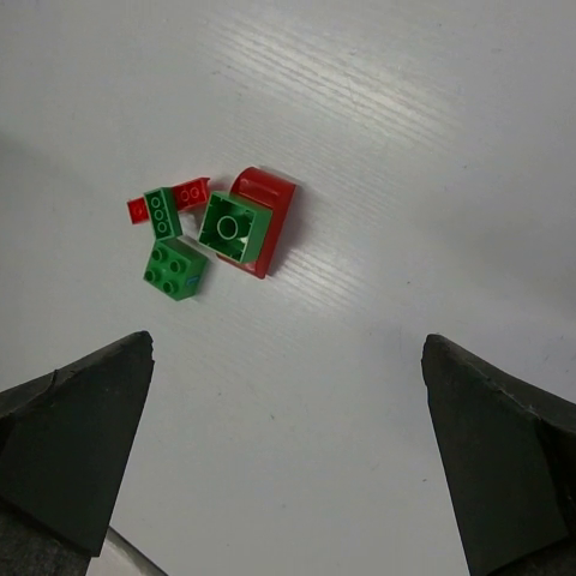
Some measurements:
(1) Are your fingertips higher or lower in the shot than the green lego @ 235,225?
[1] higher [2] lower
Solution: [2]
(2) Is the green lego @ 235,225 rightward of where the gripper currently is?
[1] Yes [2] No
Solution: [2]
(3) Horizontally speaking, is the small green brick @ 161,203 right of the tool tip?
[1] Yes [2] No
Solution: [2]
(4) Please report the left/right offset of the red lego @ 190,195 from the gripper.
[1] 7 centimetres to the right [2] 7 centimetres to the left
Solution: [2]
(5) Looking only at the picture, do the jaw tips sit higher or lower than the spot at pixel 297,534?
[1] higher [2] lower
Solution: [1]
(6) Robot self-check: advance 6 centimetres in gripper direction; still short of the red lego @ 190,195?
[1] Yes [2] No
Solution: [1]
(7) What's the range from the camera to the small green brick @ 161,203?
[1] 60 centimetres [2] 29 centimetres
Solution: [2]
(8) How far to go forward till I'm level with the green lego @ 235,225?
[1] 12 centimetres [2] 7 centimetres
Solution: [1]
